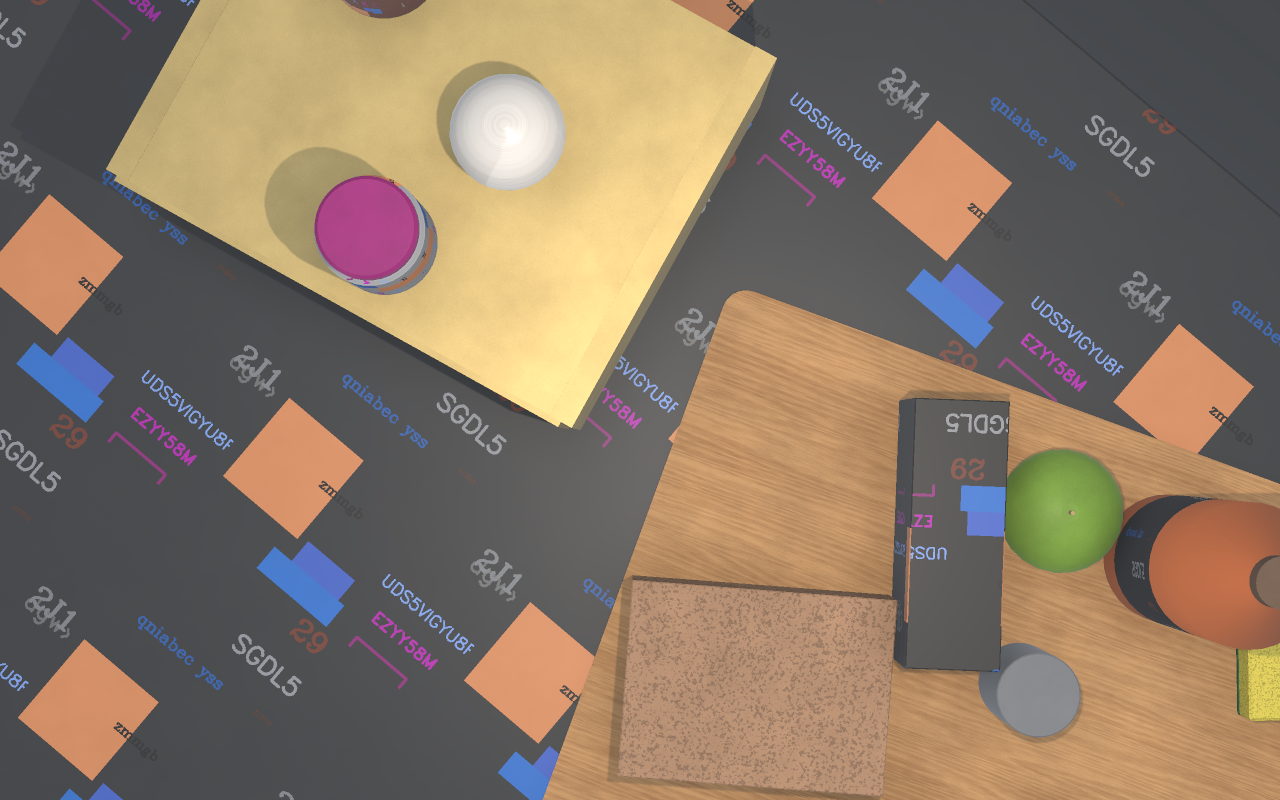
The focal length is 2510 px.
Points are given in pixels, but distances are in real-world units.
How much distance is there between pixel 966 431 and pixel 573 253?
29.6 cm

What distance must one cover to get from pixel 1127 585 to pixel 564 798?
0.41m

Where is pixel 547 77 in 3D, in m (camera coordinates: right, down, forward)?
(-0.056, -0.195, 1.519)

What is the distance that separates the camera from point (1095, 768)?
1725mm

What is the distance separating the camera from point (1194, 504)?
1569 mm

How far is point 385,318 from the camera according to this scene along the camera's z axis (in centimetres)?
151.7

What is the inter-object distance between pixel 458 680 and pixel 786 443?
0.913ft

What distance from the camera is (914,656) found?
1626mm

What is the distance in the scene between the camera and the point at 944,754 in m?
1.73

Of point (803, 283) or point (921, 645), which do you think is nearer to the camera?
point (921, 645)

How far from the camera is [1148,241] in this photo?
1.73 m

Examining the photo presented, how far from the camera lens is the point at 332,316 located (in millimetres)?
1733

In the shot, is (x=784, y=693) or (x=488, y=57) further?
(x=784, y=693)

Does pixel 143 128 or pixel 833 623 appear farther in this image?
pixel 833 623

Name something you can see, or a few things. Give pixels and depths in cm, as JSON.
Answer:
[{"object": "ball", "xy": [507, 132], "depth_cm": 145.0}, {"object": "cylinder", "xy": [1031, 691], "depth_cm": 163.7}]

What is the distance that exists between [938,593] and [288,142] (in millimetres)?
505

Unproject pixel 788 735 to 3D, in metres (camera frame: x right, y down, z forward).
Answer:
(0.098, 0.222, 1.662)

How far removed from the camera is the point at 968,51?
1736 millimetres
